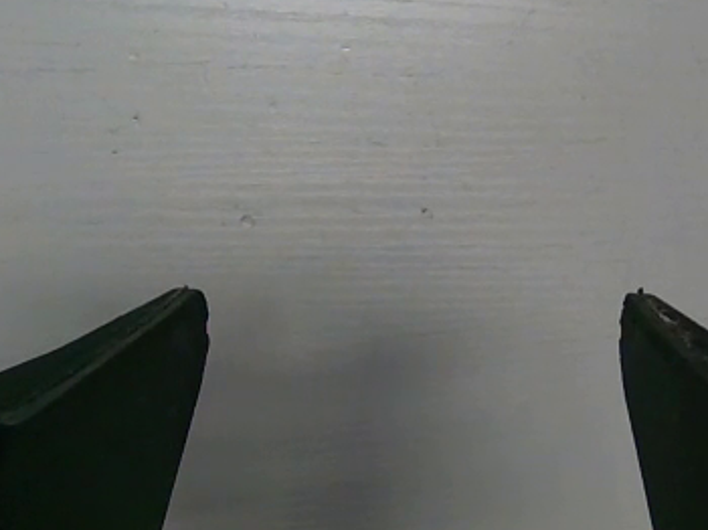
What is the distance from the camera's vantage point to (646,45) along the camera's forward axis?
239 mm

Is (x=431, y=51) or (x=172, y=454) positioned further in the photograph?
(x=431, y=51)

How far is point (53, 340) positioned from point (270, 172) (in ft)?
0.264

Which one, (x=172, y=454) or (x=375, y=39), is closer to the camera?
(x=172, y=454)

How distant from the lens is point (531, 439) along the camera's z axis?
0.265 meters

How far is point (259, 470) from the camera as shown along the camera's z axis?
0.259 m

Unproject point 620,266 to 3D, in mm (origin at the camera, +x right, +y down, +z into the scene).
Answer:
(87, 0, 254)

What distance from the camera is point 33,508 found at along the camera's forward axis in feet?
0.310

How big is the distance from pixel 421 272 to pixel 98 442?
0.493 ft

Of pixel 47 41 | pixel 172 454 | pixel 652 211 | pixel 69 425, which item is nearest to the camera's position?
pixel 69 425

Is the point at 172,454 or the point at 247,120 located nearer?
the point at 172,454

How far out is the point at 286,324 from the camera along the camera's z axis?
0.817 ft

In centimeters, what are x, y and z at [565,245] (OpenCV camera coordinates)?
(6.8, -0.6, 25.1)

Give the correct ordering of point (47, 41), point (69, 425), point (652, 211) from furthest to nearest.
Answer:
1. point (652, 211)
2. point (47, 41)
3. point (69, 425)

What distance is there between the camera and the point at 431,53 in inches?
9.23

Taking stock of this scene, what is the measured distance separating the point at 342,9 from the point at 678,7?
106 millimetres

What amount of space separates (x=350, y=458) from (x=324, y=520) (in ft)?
0.075

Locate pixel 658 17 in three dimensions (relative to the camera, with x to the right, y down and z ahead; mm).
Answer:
(96, -78, 237)

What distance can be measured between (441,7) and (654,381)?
0.481 feet

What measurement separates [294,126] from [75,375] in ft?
0.470

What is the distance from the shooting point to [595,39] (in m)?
0.237

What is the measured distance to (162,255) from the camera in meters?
0.241

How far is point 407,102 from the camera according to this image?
0.778 ft
